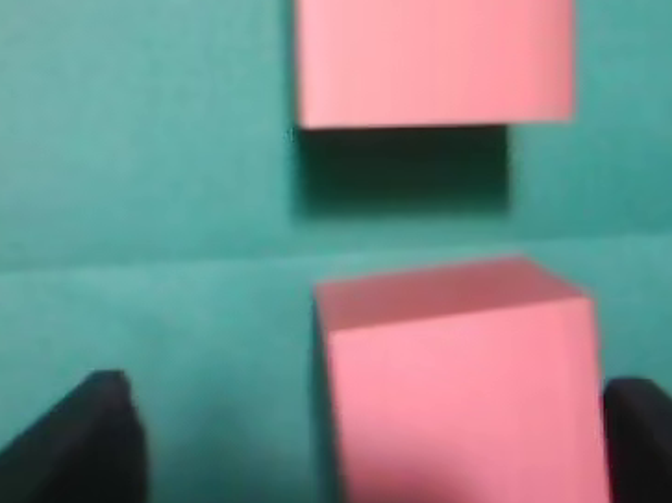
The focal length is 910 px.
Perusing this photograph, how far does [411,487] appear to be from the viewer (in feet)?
0.330

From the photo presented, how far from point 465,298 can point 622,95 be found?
42mm

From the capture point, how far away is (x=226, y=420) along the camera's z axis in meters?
0.128

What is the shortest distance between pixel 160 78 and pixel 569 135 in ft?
0.186

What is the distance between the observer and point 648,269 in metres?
0.129

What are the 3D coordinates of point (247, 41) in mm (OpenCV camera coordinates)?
(-12, -28, 120)

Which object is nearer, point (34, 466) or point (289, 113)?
point (34, 466)

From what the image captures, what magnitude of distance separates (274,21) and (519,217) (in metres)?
0.043

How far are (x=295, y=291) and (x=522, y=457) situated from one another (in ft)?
0.132

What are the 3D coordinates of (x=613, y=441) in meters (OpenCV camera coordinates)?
(0.035, 0.024, 0.116)

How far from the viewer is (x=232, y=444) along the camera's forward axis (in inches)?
5.08

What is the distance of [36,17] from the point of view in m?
0.118

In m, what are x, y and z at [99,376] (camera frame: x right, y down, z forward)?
(-0.029, 0.015, 0.115)

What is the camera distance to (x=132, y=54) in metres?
0.120

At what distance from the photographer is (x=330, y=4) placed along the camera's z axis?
92mm

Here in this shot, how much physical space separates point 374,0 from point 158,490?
75 mm

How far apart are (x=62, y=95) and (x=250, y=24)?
0.087 feet

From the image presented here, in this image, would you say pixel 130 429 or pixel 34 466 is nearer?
pixel 34 466

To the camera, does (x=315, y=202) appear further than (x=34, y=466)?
Yes

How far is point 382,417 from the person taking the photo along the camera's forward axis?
0.325 ft

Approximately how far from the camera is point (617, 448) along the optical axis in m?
0.115
